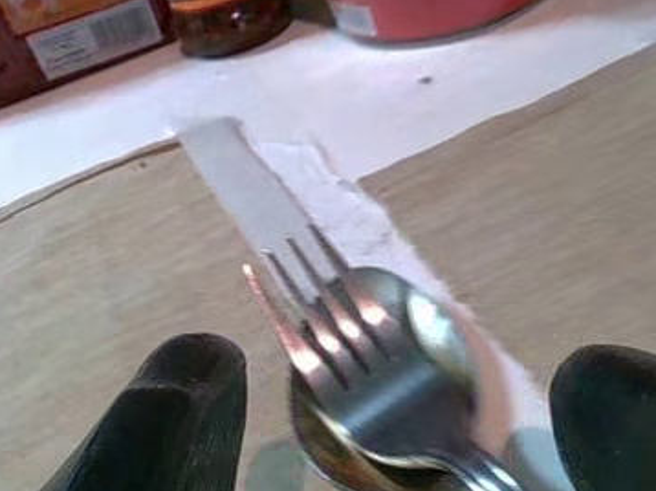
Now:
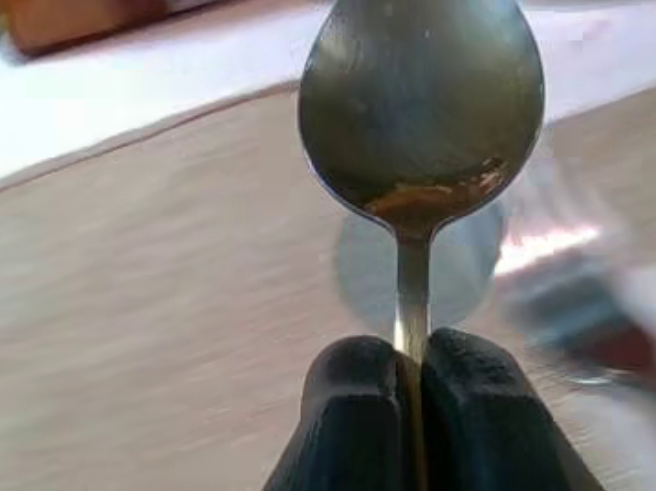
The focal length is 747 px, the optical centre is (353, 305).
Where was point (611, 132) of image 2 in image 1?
[444, 170]
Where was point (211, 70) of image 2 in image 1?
[79, 139]
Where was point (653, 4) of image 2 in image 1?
[489, 40]
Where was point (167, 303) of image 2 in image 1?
[20, 382]
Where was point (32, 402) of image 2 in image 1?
out of view
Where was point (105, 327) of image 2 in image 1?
out of view
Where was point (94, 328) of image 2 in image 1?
out of view
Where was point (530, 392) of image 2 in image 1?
on the gripper
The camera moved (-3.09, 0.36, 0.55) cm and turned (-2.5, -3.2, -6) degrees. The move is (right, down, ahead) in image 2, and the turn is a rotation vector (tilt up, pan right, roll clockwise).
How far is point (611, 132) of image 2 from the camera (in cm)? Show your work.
In image 1: (444, 170)
Lens distortion: small
With the camera's turn undone = (444, 170) rotated by (2.5, 3.2, 6) degrees = (503, 147)
Shift in x = 503 - 611 = -108 px
Pixels from centre = 503 - 353 = 150 px
Depth = (focal length * move right - pixels from centre * move ahead) / shift = (747 * (-3.09) - 150 * 0.55) / (-108) = (-2308.23 - 82.5) / (-108) = -2390.73 / (-108) = 22.1 cm
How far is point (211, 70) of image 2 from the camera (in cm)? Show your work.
In image 1: (79, 139)
Lens distortion: small
With the camera's turn undone = (79, 139) rotated by (2.5, 3.2, 6) degrees = (143, 82)
Shift in x = 143 - 211 = -68 px
Pixels from centre = 143 - 353 = -210 px
Depth = (focal length * move right - pixels from centre * move ahead) / shift = (747 * (-3.09) - (-210) * 0.55) / (-68) = (-2308.23 - (-115.5)) / (-68) = -2192.73 / (-68) = 32.2 cm
